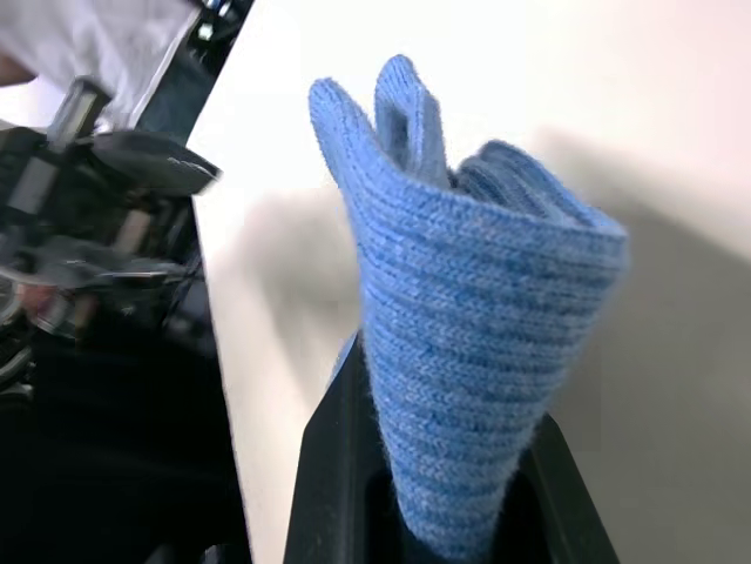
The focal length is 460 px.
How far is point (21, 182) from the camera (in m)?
0.171
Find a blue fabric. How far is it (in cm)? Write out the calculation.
Pixel: (468, 342)
Opposite edges: (361, 325), (626, 266)
Size in pixels = sqrt((626 - 361)^2 + (325 - 266)^2) = 271 px
True size: about 3.2 cm
Depth = focal length * true size / size in pixels = 460 * 3.2 / 271 = 5.4 cm
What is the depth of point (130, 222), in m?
0.201
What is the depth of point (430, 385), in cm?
5.2
